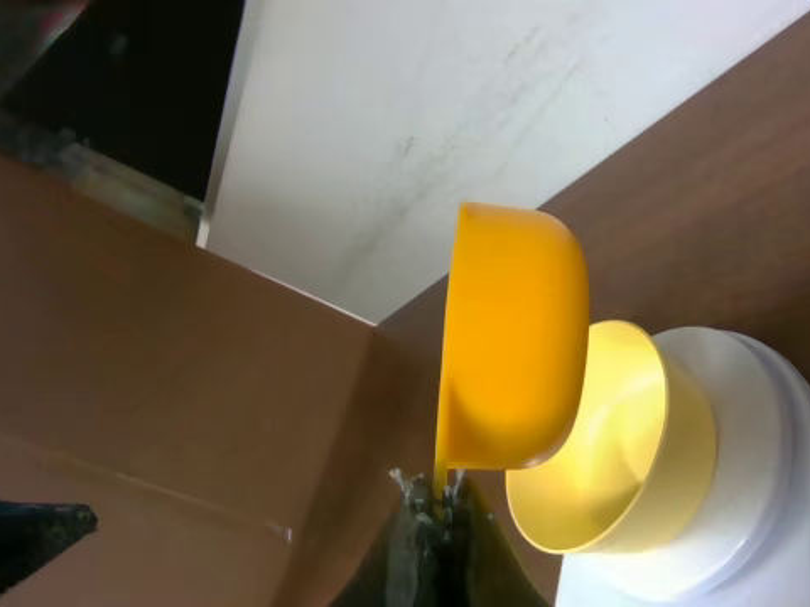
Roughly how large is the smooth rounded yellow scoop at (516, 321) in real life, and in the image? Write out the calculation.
Real span ≈ 4.8 cm
Opposite edges: (505, 467), (525, 212)
Span in the image = sqrt((525 - 505)^2 + (467 - 212)^2) = 256 px
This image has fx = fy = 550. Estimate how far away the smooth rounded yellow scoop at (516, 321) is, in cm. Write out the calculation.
Depth = focal length * real span / span in the image = 550 * 4.8 / 256 = 10.3 cm
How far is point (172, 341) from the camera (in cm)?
94.6
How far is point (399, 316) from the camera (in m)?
1.00
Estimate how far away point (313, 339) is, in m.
1.06
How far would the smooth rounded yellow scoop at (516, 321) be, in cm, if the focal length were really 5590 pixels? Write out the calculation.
Depth = focal length * real span / span in the image = 5590 * 4.8 / 256 = 104.8 cm
